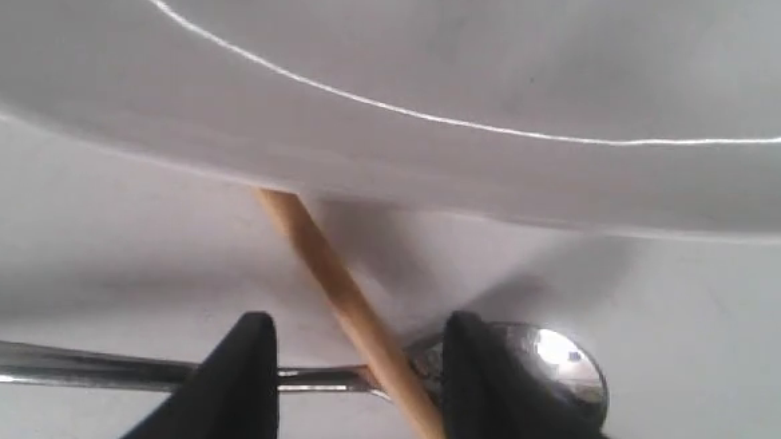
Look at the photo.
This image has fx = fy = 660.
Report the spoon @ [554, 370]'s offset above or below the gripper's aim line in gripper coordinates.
down by 2.3 centimetres
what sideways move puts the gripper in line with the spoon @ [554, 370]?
right by 4.6 centimetres
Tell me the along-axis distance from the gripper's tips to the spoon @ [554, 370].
2.9 centimetres
